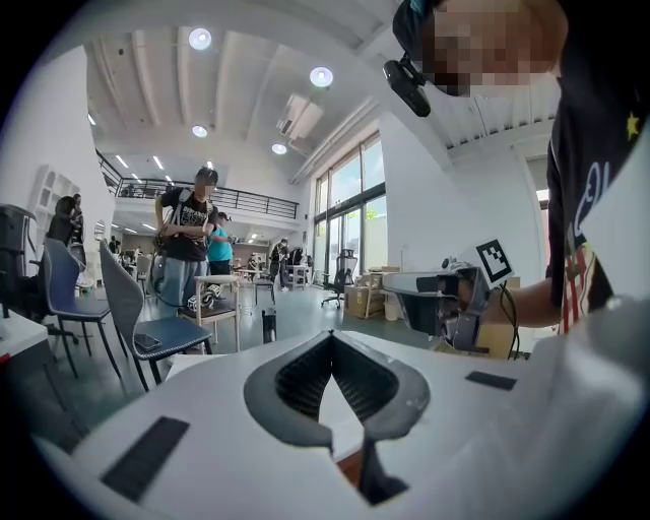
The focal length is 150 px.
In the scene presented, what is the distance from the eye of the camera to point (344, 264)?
292.0cm

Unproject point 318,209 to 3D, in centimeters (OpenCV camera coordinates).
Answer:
(-35.5, -181.1, 569.9)

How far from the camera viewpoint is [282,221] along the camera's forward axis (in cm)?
594.5

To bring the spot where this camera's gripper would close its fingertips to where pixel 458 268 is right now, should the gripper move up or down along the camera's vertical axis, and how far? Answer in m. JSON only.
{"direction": "up", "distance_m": 0.038}

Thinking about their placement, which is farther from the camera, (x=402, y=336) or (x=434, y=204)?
(x=434, y=204)

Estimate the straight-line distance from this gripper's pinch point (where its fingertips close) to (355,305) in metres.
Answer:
2.368

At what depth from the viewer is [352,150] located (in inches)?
164.12

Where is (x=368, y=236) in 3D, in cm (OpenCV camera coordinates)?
(97.6, -50.9, 362.5)

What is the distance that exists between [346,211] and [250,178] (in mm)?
4188

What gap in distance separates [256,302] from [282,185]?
5182mm

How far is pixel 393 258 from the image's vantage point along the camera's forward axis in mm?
2625

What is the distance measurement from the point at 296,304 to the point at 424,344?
2348 mm

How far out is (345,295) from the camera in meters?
2.585

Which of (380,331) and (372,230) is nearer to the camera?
(380,331)

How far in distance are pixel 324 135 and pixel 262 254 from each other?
540.3cm

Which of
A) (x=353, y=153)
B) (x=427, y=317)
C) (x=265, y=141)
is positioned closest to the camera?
(x=427, y=317)

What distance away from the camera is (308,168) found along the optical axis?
533.2 centimetres

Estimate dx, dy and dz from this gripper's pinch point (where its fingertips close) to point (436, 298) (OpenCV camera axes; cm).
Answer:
(14.9, 0.6, 8.3)

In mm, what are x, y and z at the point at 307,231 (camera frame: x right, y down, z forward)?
(-758, -969, 5603)

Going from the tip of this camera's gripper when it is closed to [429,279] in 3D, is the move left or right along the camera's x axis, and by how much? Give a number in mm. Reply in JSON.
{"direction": "right", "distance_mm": 123}

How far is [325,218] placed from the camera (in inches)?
203.88

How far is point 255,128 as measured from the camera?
171.38 inches

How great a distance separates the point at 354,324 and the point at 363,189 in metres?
3.240

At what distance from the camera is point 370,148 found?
366.3cm

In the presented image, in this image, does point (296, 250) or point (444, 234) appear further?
point (296, 250)

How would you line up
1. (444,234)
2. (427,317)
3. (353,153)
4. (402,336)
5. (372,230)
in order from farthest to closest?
(353,153) → (372,230) → (444,234) → (402,336) → (427,317)

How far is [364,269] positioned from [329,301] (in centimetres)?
114.7
